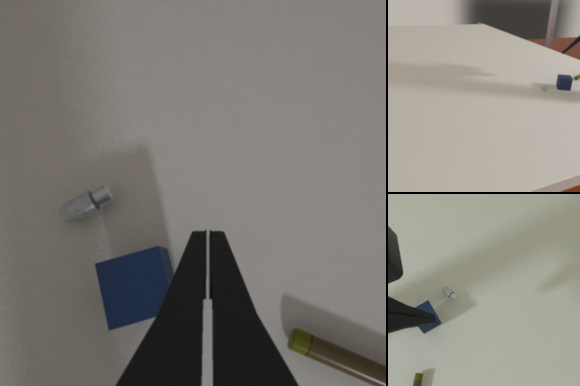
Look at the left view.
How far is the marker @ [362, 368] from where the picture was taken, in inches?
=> 9.4 in.
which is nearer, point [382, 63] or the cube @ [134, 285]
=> The cube @ [134, 285].
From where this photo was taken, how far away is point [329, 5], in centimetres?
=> 30.4 cm.
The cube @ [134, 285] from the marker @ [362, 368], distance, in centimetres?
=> 15.3 cm.
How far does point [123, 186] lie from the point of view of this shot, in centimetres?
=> 28.7 cm.
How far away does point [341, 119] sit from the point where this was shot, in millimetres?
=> 285 mm.
